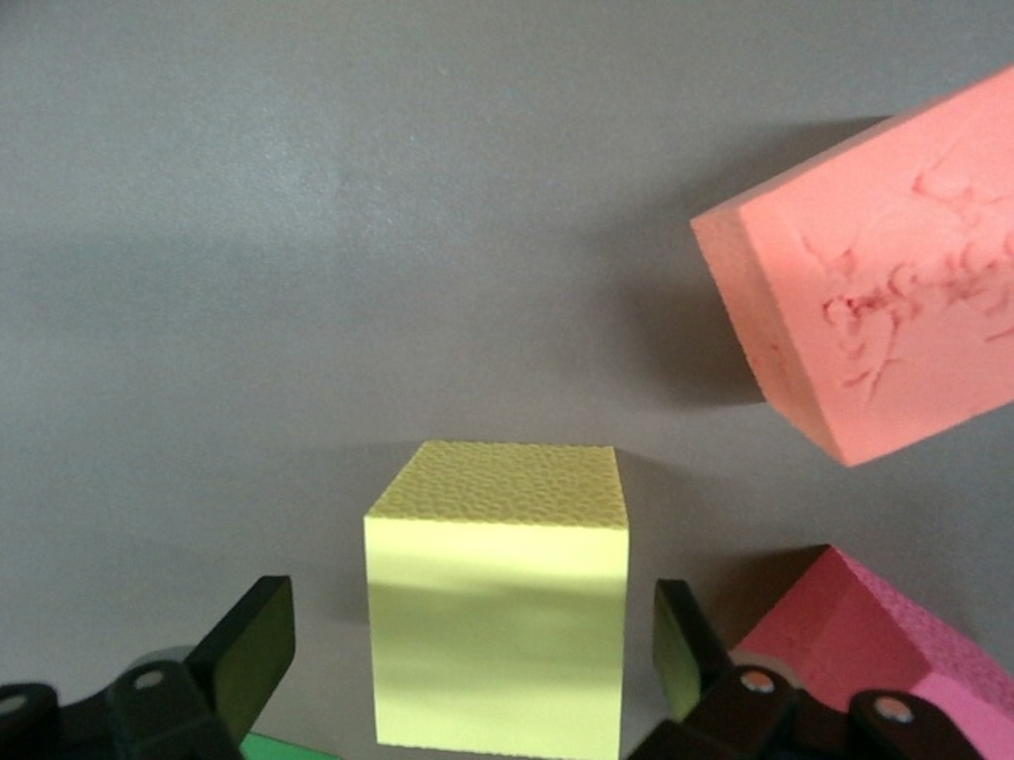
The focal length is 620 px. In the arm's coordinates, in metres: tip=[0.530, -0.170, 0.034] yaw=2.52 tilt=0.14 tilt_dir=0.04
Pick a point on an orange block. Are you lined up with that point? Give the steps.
Orange block: at (880, 309)
Where the gripper would land: (473, 618)
Gap right in the picture ≈ 0.087 m
Gap up in the picture ≈ 0.082 m
Picture right, in the arm's axes = (cos(yaw), sin(yaw)) = (cos(2.52), sin(2.52)) = (-0.813, 0.582)
Picture up, in the arm's axes = (-sin(yaw), cos(yaw)) = (-0.582, -0.813)
Move = gap right × picture right + gap up × picture up = 0.087 × (-0.813, 0.582) + 0.082 × (-0.582, -0.813) = (-0.118, -0.016) m
Target = tip + move = (0.530, -0.170) + (-0.118, -0.016) = (0.412, -0.186) m
Length of the move = √((-0.118)² + (-0.016)²) = 0.119 m
Lined up (within 0.02 m)? 0.119 ≥ 0.02, so no
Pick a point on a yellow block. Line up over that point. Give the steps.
Yellow block: at (495, 610)
Where the gripper would land: (473, 618)
Gap right in the picture ≈ 0.009 m
Gap up in the picture ≈ 0.016 m
Picture right, in the arm's axes = (cos(yaw), sin(yaw)) = (cos(2.52), sin(2.52)) = (-0.813, 0.582)
Picture up, in the arm's axes = (-sin(yaw), cos(yaw)) = (-0.582, -0.813)
Move = gap right × picture right + gap up × picture up = 0.009 × (-0.813, 0.582) + 0.016 × (-0.582, -0.813) = (-0.017, -0.008) m
Target = tip + move = (0.530, -0.170) + (-0.017, -0.008) = (0.513, -0.178) m
Length of the move = √((-0.017)² + (-0.008)²) = 0.019 m
Already lined up (within 0.02 m)? 0.019 < 0.02, so yes
